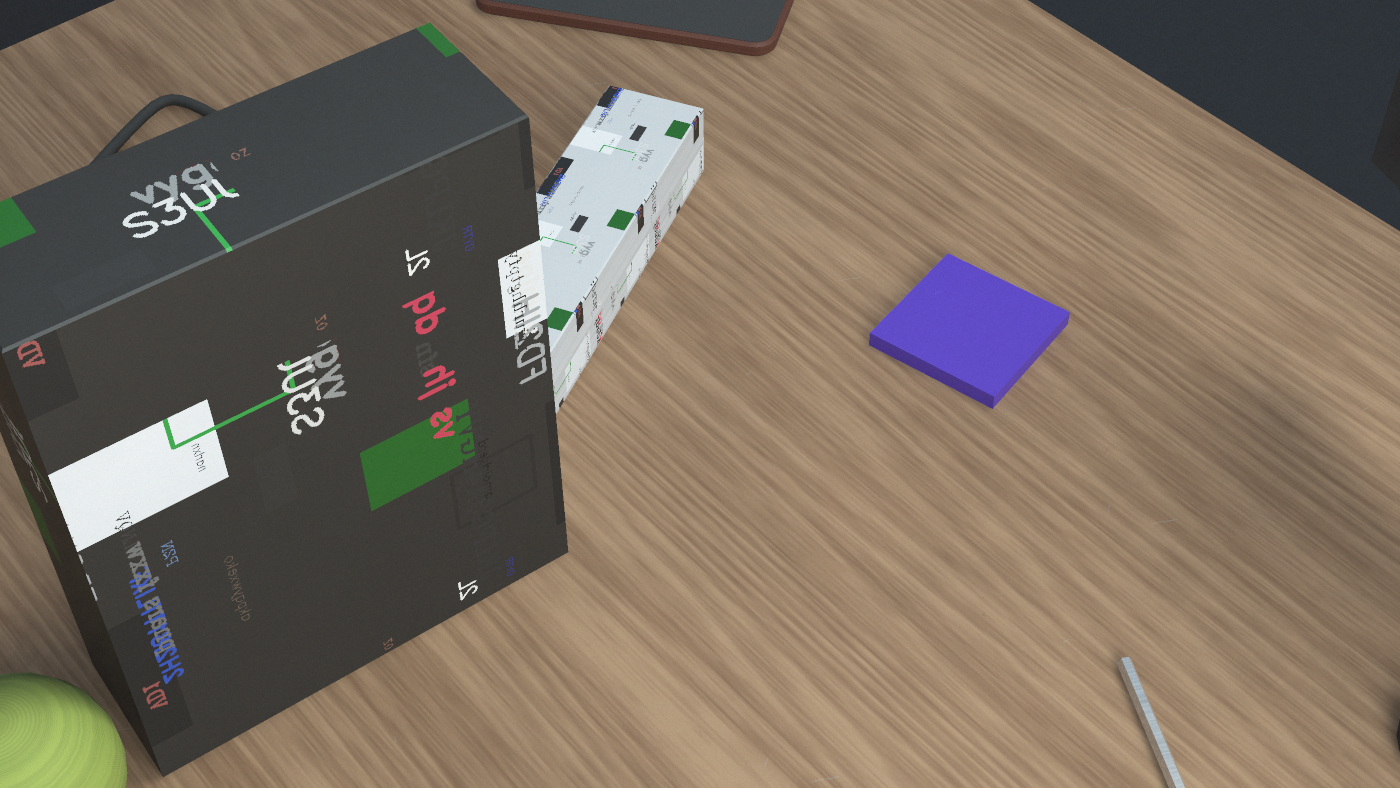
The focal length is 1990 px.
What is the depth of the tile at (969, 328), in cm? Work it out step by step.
True size ≈ 6.2 cm
Opposite edges: (906, 296), (1033, 361)
Size in the image = √((1033 − 906)² + (361 − 296)²) = 143 px
Depth = focal length × true size ÷ size in the image = 1990 × 6.2 ÷ 143 = 86.3 cm
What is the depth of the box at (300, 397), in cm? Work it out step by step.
True size ≈ 17.6 cm
Opposite edges: (31, 510), (544, 296)
Size in the image = √((544 − 31)² + (510 − 296)²) = 556 px
Depth = focal length × true size ÷ size in the image = 1990 × 17.6 ÷ 556 = 63.0 cm
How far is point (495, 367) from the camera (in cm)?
66.5
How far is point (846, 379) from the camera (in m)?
0.819
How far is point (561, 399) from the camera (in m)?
0.807
